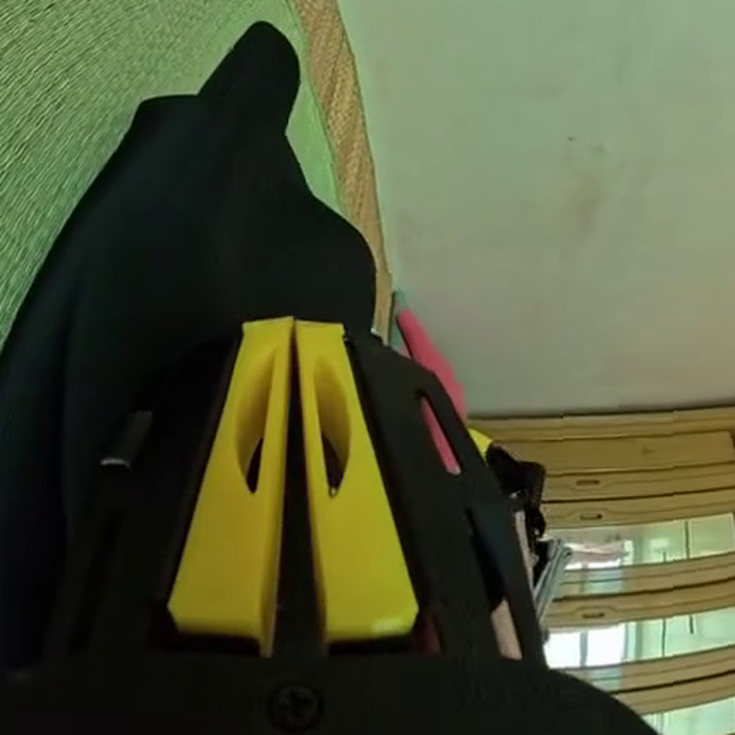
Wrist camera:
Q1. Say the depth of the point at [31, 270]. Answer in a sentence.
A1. In this image, the depth of the point at [31, 270] is roughly 15.2 cm.

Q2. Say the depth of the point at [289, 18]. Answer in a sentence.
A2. In this image, the depth of the point at [289, 18] is roughly 44.9 cm.

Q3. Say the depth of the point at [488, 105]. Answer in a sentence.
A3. In this image, the depth of the point at [488, 105] is roughly 87.1 cm.

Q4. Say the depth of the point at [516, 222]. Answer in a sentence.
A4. In this image, the depth of the point at [516, 222] is roughly 115.6 cm.

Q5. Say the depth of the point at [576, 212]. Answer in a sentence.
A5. In this image, the depth of the point at [576, 212] is roughly 110.2 cm.

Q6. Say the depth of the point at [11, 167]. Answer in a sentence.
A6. In this image, the depth of the point at [11, 167] is roughly 13.3 cm.

